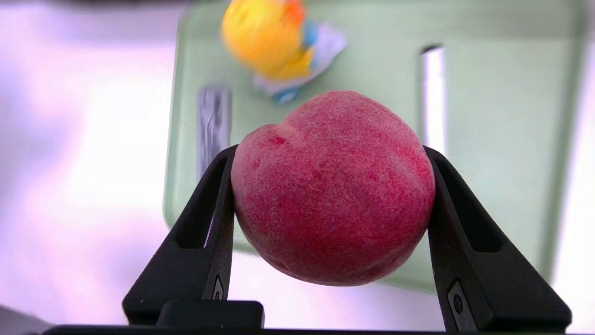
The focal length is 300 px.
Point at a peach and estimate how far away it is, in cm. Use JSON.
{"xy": [333, 185], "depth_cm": 8.4}
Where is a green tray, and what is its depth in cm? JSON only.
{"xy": [511, 40], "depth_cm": 25.4}
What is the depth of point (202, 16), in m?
0.339
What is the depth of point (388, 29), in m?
0.284
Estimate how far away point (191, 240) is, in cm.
8.6
